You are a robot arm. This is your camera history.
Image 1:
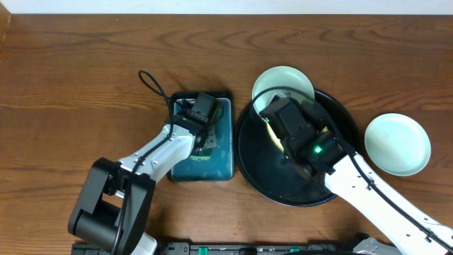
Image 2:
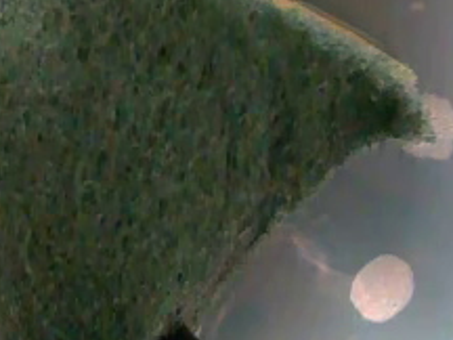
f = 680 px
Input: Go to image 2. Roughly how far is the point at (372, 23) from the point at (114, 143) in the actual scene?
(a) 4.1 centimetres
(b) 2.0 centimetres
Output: (a)
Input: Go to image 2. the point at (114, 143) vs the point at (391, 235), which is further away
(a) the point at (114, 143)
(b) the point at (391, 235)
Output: (b)
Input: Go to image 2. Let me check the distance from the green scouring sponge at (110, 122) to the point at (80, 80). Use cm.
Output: 0.6 centimetres
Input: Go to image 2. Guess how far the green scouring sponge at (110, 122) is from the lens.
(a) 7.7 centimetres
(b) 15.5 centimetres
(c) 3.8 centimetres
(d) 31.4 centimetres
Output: (a)
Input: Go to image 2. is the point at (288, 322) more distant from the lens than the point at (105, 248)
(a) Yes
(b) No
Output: (a)
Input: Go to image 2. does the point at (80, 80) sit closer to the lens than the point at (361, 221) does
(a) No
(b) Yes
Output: (b)
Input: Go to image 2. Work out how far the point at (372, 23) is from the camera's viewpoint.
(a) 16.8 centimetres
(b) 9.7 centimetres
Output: (b)
